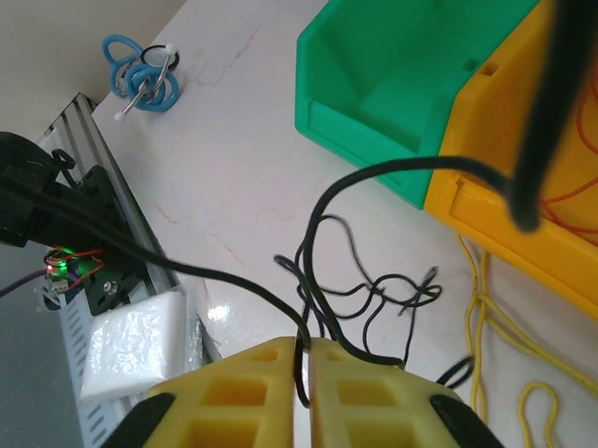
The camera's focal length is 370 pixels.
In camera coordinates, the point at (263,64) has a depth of 374 mm.
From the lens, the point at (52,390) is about 346 mm away.
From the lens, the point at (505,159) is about 204 mm away.
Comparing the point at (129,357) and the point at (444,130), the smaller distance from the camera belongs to the point at (444,130).
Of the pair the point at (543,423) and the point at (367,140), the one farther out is the point at (367,140).
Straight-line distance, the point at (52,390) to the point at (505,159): 425 mm.
